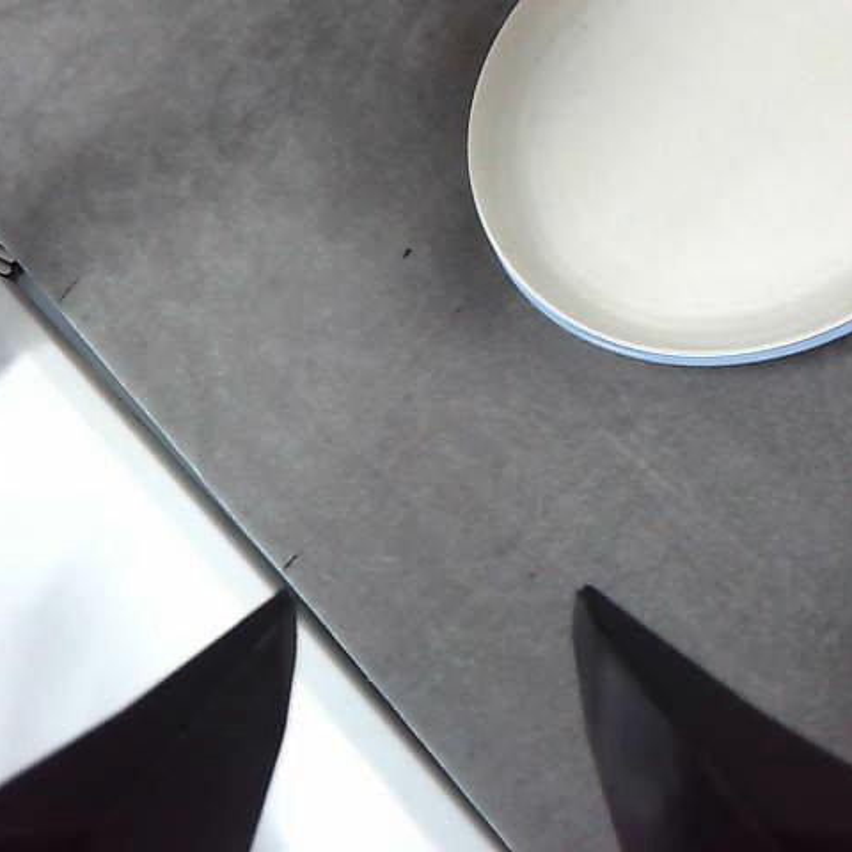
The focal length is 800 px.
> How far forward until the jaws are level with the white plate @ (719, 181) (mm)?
~244mm
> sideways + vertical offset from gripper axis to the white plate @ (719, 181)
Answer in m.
0.120m right, 0.045m up
